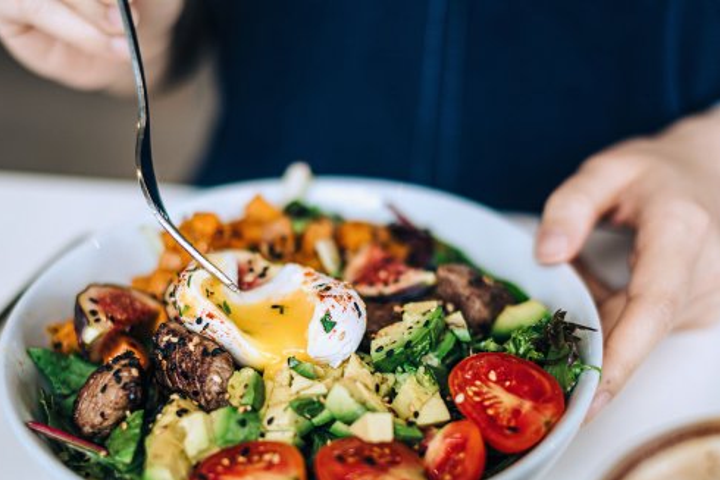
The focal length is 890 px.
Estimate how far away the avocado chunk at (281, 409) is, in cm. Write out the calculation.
Edges: (286, 365), (276, 440)
Physical size: about 2.5 cm
Apparent size = sqrt((286 - 276)^2 + (440 - 365)^2) = 76 px
Depth = focal length * physical size / apparent size = 890 * 2.5 / 76 = 29.3 cm
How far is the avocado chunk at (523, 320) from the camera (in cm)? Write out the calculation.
Edges: (491, 333), (546, 306)
Physical size: about 2.4 cm
Apparent size = sqrt((546 - 491)^2 + (333 - 306)^2) = 61 px
Depth = focal length * physical size / apparent size = 890 * 2.4 / 61 = 35.0 cm
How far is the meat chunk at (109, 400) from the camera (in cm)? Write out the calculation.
Edges: (77, 429), (145, 367)
Physical size: about 3.1 cm
Apparent size = sqrt((145 - 77)^2 + (429 - 367)^2) = 92 px
Depth = focal length * physical size / apparent size = 890 * 3.1 / 92 = 30.0 cm
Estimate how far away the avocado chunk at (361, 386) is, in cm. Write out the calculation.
Edges: (344, 362), (388, 412)
Physical size: about 2.3 cm
Apparent size = sqrt((388 - 344)^2 + (412 - 362)^2) = 67 px
Depth = focal length * physical size / apparent size = 890 * 2.3 / 67 = 30.6 cm
